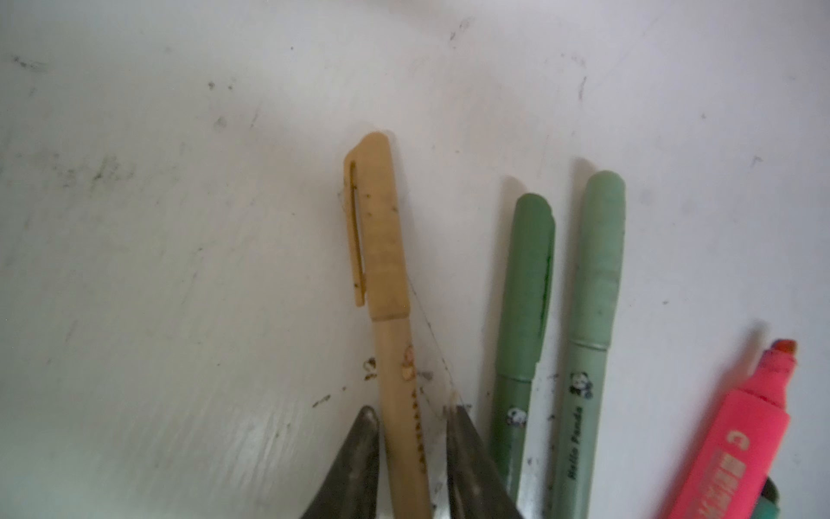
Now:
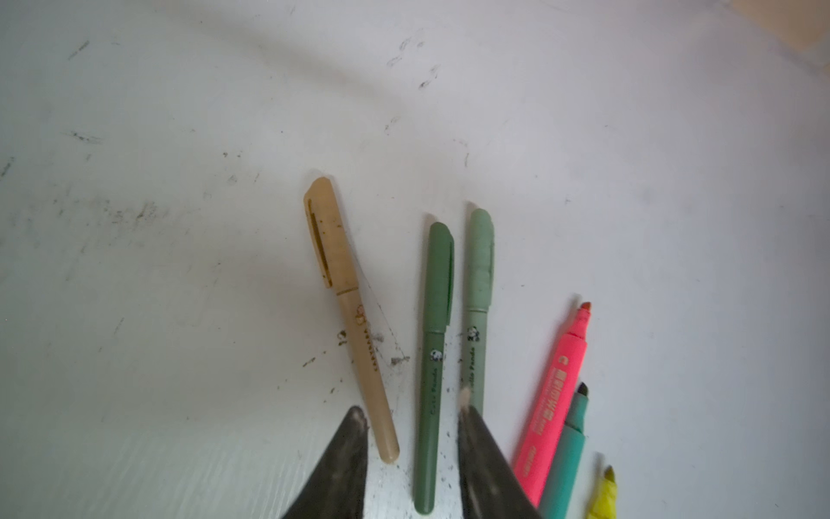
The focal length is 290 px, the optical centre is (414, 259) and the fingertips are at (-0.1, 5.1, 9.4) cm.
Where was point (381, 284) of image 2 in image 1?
[431, 288]
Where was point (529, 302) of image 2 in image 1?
[675, 330]
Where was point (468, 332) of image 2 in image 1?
[573, 379]
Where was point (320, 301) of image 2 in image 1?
[341, 309]
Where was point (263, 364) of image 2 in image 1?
[257, 398]
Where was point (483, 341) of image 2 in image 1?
[598, 397]
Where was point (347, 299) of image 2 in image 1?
[390, 330]
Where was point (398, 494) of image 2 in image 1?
out of view
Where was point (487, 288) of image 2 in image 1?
[611, 308]
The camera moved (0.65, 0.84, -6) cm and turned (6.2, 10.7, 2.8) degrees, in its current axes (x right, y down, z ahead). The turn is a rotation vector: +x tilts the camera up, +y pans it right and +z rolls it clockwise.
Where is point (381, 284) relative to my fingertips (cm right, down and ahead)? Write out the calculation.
In image 1: (431, 288)
Lens distortion: small
With the camera's turn undone = (431, 288) rotated by (-6.2, -10.7, -2.8) degrees = (379, 321)
Shift in y = 321 - 284 = 37 px
Pixels from centre = 321 - 259 = 62 px
Depth = (focal length × move down - pixels from centre × move ahead) / shift = (290 × 0.84 - 62 × (-6)) / 37 = (243.6 - (-372)) / 37 = 615.6 / 37 = 16.6 cm
Right of the camera = (x - centre x) × depth / focal length = (381 - 414) × 16.6 / 290 = -1.9 cm
Down from the camera = (y - centre y) × depth / focal length = (284 - 259) × 16.6 / 290 = 1.4 cm
Offset = (right, down, depth) - fingertips = (-1.9, 1.4, 16.6) - (-0.1, 5.1, 9.4) = (-1.8, -3.7, 7.2) cm
Is that point where the fingertips would close? no
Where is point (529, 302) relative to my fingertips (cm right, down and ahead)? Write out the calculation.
In image 1: (675, 330)
Lens distortion: small
With the camera's turn undone = (675, 330) rotated by (-6.2, -10.7, -2.8) degrees = (599, 342)
Shift in x = 599 - 529 = 70 px
Pixels from centre = 599 - 414 = 185 px
Depth = (focal length × move right - pixels from centre × move ahead) / shift = (290 × 0.65 - 185 × (-6)) / 70 = (188.5 - (-1110)) / 70 = 1298.5 / 70 = 18.6 cm
Right of the camera ≈ 7.4 cm
Down from the camera ≈ 2.6 cm
Offset = (right, down, depth) - fingertips = (7.4, 2.6, 18.6) - (-0.1, 5.1, 9.4) = (7.5, -2.5, 9.2) cm
Is that point where the fingertips would close? no
